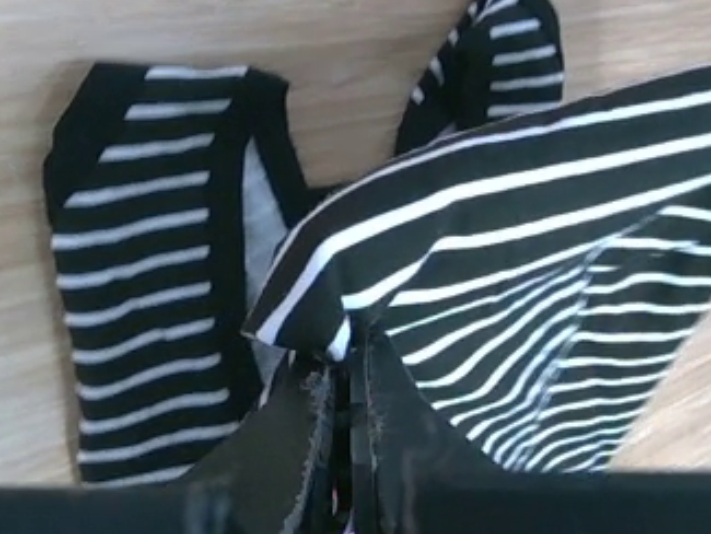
**Question:** Do you think point (515, 189) or point (502, 1) is closer to the camera?
(1) point (515, 189)
(2) point (502, 1)
**Answer:** (1) point (515, 189)

**Question:** Looking at this photo, what's the depth of point (7, 88)?
(1) 19.5 centimeters
(2) 12.1 centimeters
(3) 7.5 centimeters
**Answer:** (1) 19.5 centimeters

**Question:** How far would I have to move to get from point (502, 1) to point (123, 7) in a straight line?
(1) 7.2 centimeters
(2) 11.9 centimeters
**Answer:** (2) 11.9 centimeters

**Question:** Could you estimate how far point (307, 283) is from the camera?
(1) 10.2 centimeters
(2) 28.4 centimeters
(3) 14.3 centimeters
(4) 20.2 centimeters
**Answer:** (3) 14.3 centimeters

**Question:** How much distance separates the camera from point (123, 7)?
(1) 20.7 centimeters
(2) 32.6 centimeters
(3) 13.1 centimeters
**Answer:** (1) 20.7 centimeters

**Question:** Measure point (114, 143) to point (307, 283), straight line.
(1) 13.2 centimeters
(2) 8.6 centimeters
(3) 5.6 centimeters
(4) 20.3 centimeters
**Answer:** (2) 8.6 centimeters

**Question:** Camera-to-point (36, 392) range?
(1) 12.7 centimeters
(2) 7.5 centimeters
(3) 4.4 centimeters
(4) 21.5 centimeters
**Answer:** (4) 21.5 centimeters

